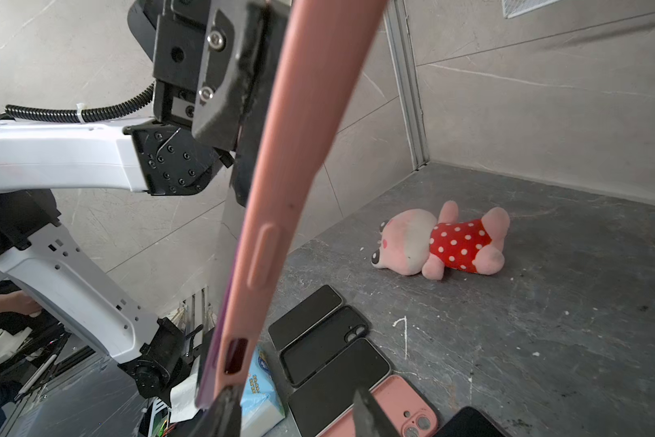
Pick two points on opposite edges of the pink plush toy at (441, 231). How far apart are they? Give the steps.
Actual span ≈ 12.6 cm
Opposite edges: (435, 279), (445, 202)
Span in the image = √((445 − 435)² + (279 − 202)²) = 78 px
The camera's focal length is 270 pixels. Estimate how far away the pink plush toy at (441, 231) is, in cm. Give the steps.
Depth = focal length × actual span / span in the image = 270 × 12.6 / 78 = 43.6 cm
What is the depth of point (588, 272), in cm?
35.8
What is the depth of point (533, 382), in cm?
29.7
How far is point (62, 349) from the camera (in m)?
0.850
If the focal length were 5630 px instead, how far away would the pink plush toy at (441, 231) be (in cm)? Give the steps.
Depth = focal length × actual span / span in the image = 5630 × 12.6 / 78 = 909.5 cm
